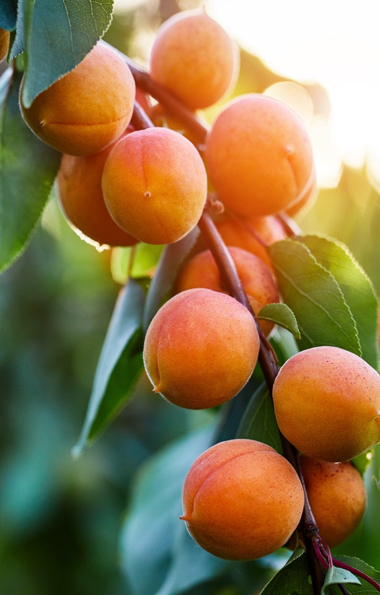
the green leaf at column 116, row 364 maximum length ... 8.2 cm
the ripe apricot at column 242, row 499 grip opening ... 4.0 cm
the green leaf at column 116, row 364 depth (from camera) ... 42.5 cm
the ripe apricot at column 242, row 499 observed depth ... 31.8 cm
